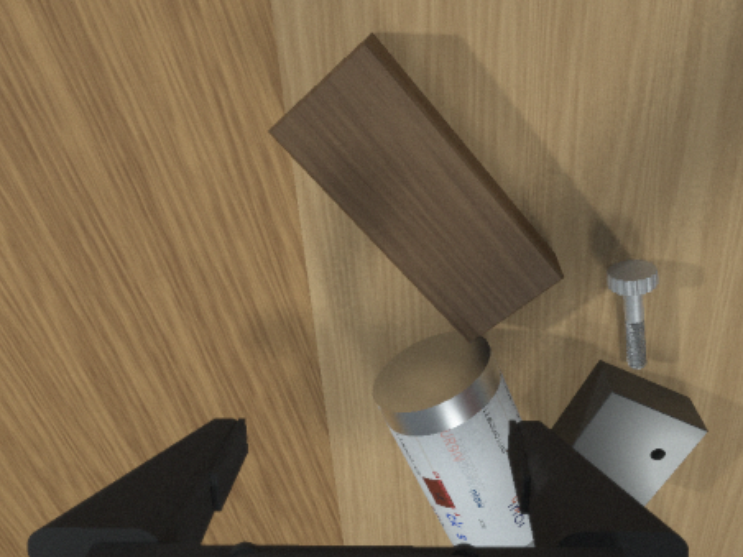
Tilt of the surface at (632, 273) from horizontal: 88°
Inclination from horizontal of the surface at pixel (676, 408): 90°
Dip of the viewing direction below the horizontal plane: 63°
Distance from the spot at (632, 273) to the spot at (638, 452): 102 millimeters
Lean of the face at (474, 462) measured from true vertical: 76°
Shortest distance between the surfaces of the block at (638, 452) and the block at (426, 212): 68 millimeters
